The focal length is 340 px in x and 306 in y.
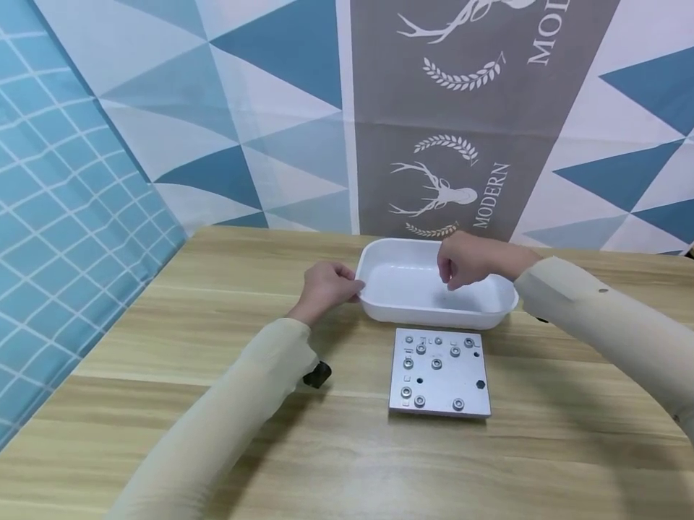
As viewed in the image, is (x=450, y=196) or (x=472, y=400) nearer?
(x=472, y=400)

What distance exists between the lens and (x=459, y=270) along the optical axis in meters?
0.408

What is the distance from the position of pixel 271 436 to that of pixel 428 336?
0.754 feet

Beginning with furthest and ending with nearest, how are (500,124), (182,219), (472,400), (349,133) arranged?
(182,219) > (349,133) > (500,124) > (472,400)

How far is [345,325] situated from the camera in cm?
51.9

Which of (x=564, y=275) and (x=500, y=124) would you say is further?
(x=500, y=124)

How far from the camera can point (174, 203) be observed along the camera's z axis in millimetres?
668

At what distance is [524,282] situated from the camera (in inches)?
12.79

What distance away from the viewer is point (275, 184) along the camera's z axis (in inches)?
24.66

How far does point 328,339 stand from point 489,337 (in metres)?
0.241

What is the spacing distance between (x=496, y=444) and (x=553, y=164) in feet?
1.473

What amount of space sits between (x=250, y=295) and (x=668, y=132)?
68.6cm

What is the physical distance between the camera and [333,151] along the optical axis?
54.8 centimetres

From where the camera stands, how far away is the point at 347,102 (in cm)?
47.9

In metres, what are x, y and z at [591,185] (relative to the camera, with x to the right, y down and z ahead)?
(0.398, -0.136, 0.495)

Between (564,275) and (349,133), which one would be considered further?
(349,133)

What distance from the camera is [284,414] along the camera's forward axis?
426 mm

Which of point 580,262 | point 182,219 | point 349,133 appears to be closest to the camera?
point 349,133

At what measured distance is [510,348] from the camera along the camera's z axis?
0.463m

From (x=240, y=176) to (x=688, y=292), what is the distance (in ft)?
2.660

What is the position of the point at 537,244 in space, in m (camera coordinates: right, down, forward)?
(0.371, -0.034, 0.609)

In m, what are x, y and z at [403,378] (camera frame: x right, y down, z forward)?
(0.070, 0.163, 0.406)

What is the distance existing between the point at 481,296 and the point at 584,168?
279mm
